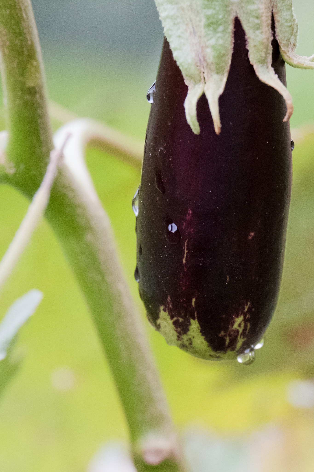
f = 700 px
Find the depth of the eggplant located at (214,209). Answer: 0.224 meters or so.
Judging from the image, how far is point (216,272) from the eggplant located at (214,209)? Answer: roughly 0.023 meters
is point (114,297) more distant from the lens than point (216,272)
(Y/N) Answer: Y
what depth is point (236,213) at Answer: Around 0.225 meters.
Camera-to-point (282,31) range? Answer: Close to 0.208 meters.
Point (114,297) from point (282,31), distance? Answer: roughly 0.133 meters
